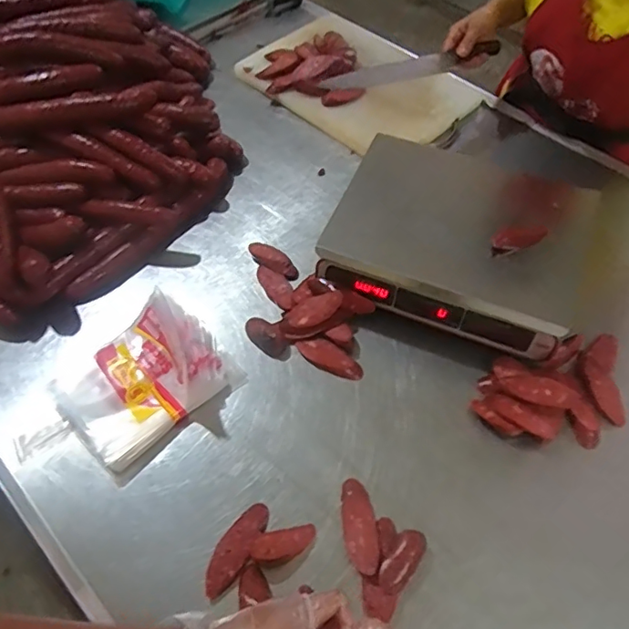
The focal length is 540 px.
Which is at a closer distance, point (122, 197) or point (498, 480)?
point (498, 480)

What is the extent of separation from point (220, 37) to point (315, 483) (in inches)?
40.19

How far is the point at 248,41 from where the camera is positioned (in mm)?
1246

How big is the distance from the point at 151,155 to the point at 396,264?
1.413 ft

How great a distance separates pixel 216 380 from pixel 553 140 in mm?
737

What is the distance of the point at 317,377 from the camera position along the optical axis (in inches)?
30.27

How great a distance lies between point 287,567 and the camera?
0.640 meters

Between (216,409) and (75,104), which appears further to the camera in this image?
(75,104)

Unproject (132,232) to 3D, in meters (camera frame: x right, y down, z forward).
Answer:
(-0.288, -0.129, 0.859)

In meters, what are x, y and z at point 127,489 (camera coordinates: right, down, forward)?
(-0.235, 0.220, 0.680)

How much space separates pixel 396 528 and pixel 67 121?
76.5 centimetres

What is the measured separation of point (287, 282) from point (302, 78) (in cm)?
45.6

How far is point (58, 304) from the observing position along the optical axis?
2.656ft

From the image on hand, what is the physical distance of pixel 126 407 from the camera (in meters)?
0.706

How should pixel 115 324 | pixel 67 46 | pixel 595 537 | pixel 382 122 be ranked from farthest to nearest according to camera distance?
pixel 382 122
pixel 67 46
pixel 115 324
pixel 595 537

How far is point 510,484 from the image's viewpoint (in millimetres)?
688

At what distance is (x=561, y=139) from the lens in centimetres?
100.2

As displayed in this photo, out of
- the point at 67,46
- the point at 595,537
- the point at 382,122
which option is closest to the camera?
the point at 595,537

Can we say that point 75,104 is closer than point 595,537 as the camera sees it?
No

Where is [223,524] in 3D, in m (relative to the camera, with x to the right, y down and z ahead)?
(-0.110, 0.254, 0.656)

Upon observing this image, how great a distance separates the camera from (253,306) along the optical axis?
2.741 feet

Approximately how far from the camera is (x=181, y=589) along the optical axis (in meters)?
0.617

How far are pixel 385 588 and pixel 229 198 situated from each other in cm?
65.8
